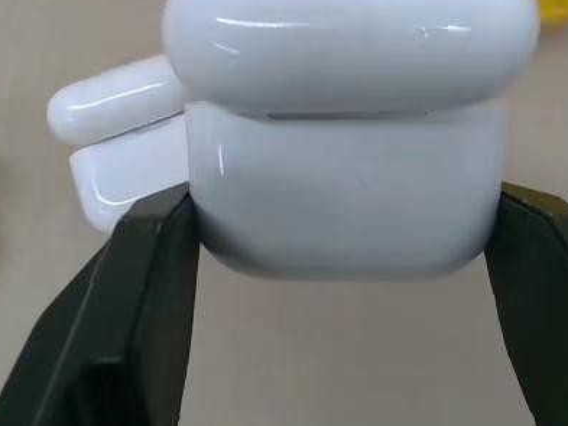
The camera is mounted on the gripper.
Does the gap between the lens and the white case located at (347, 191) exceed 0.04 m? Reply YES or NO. YES
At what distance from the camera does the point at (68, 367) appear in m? Estimated at 0.062 m.
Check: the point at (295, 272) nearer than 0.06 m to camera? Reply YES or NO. NO
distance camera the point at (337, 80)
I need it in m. 0.072 m.
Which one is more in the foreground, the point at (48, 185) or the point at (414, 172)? That would be the point at (414, 172).
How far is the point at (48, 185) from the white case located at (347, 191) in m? Around 0.141 m, point to point.
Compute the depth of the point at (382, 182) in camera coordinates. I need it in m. Roughly 0.082 m.
